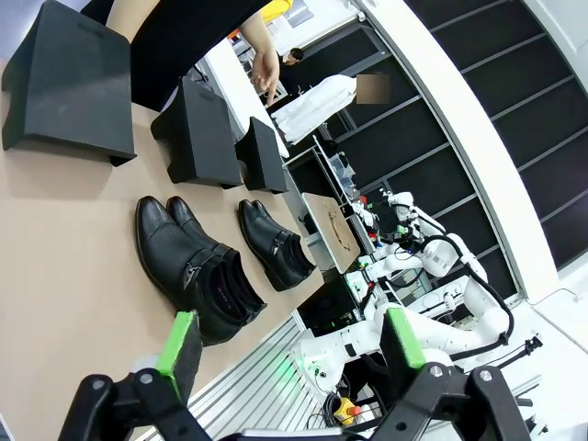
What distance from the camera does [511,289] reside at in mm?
4240

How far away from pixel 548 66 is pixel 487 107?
4.163 feet

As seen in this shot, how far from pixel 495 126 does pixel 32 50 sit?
487.7 cm

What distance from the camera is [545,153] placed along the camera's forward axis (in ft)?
11.859

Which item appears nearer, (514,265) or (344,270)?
(344,270)

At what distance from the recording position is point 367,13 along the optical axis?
14.302 ft

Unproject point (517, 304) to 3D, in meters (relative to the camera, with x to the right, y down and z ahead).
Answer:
(3.264, 1.152, 3.998)

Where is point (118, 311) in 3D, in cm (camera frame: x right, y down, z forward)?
(-24.0, 11.8, 40.2)

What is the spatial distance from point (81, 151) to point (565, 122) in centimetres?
527.9

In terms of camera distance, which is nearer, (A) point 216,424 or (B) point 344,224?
(A) point 216,424

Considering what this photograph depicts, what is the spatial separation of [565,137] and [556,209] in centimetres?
103.6

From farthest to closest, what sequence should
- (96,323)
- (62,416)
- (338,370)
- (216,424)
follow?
(338,370)
(216,424)
(96,323)
(62,416)

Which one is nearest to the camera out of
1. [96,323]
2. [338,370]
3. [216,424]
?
[96,323]

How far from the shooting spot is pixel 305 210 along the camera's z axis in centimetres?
224.5

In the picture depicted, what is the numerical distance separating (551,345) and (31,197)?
13.505 feet

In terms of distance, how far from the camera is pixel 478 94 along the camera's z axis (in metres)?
3.885

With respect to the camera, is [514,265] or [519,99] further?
[514,265]

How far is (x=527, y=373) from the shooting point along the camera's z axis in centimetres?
258.1

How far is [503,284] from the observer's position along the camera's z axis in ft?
14.086

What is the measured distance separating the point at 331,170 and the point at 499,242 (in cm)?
270.1

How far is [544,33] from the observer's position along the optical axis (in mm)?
3279

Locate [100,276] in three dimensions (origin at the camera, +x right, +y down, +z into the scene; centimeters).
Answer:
(-26.5, 7.0, 40.2)

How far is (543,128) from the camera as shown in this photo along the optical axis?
3.572 meters
